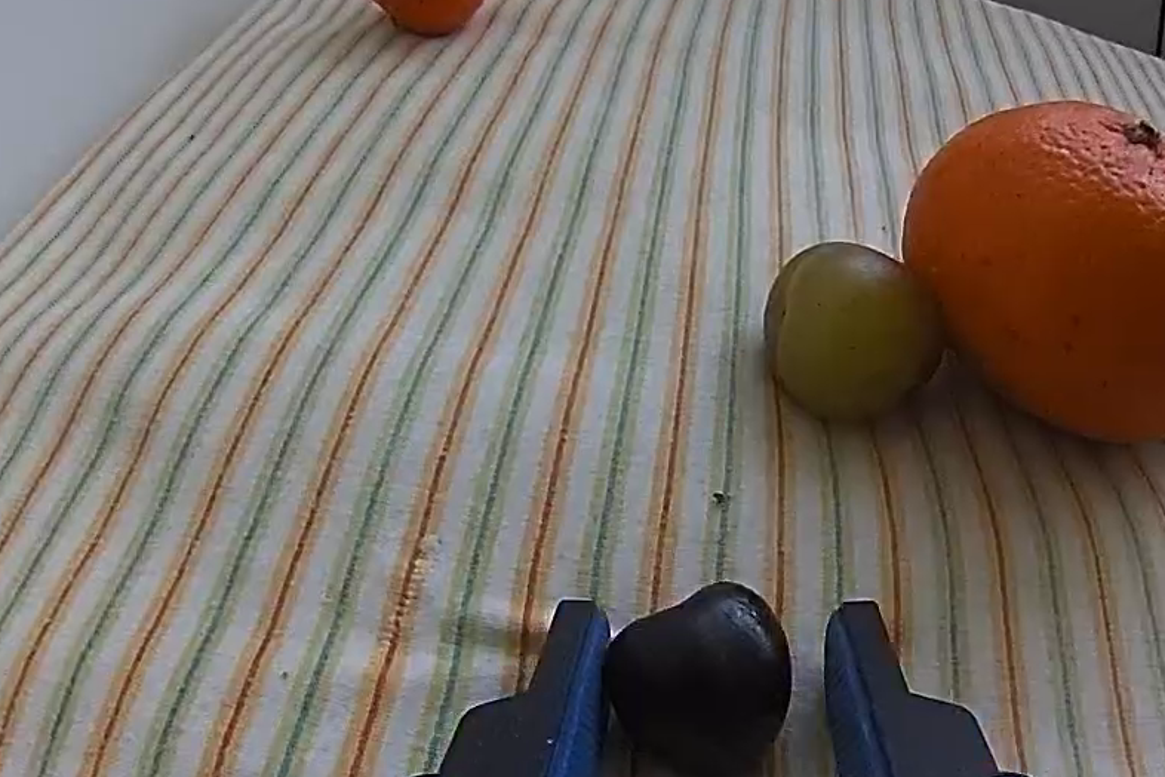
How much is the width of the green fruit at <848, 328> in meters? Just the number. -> 0.030
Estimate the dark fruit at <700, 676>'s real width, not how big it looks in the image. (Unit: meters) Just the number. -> 0.023
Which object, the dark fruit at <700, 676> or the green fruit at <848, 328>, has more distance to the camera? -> green fruit
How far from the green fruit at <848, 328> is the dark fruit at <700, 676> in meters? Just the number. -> 0.068
